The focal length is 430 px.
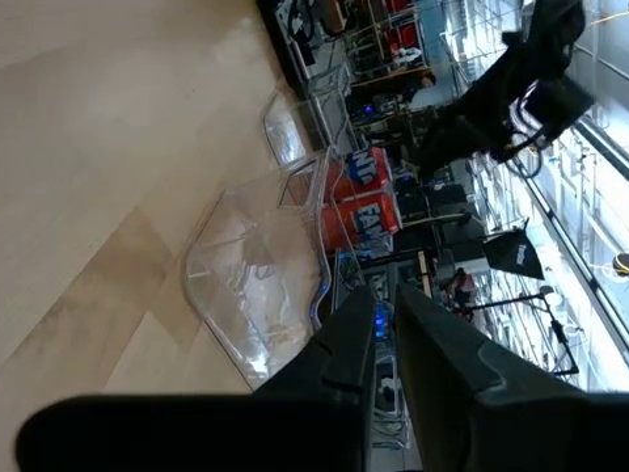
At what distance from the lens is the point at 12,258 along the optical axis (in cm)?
18.9

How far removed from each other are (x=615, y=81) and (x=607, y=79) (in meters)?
0.089

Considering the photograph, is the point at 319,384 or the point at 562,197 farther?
the point at 562,197

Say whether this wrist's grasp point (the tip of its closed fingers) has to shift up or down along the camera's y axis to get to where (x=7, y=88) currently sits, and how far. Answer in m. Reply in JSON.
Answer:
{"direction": "up", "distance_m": 0.088}

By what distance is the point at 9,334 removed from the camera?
0.589ft

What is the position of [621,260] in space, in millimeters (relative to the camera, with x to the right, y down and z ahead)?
(2454, 193, 3253)

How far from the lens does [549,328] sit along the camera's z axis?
139.33 inches

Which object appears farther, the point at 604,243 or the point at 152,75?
the point at 604,243

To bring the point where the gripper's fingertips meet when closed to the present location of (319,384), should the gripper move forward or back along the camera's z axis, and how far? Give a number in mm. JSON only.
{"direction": "back", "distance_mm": 48}

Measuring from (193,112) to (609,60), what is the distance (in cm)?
410.6

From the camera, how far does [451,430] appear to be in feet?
0.231

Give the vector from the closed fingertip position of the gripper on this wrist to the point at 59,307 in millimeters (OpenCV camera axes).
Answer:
(-135, 15, 95)

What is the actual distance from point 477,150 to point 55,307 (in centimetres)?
48.3

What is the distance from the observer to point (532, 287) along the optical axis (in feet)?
11.827

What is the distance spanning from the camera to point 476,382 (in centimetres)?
6.2

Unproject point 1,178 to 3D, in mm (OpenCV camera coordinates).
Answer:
(-138, -25, 194)

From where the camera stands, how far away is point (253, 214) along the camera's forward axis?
448mm

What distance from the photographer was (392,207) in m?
0.619

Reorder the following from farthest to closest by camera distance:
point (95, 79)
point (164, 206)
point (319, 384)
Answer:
point (164, 206) → point (95, 79) → point (319, 384)

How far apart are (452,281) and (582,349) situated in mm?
1789

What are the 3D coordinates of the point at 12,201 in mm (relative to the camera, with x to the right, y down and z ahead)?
(-135, -16, 196)

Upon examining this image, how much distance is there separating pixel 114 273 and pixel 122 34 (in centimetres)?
17.6

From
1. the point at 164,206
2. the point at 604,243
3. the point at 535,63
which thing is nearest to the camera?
the point at 164,206

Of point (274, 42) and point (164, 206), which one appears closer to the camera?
point (164, 206)

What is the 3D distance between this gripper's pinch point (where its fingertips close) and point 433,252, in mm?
3238

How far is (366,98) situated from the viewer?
3734mm

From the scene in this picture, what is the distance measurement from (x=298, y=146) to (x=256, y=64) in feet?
0.472
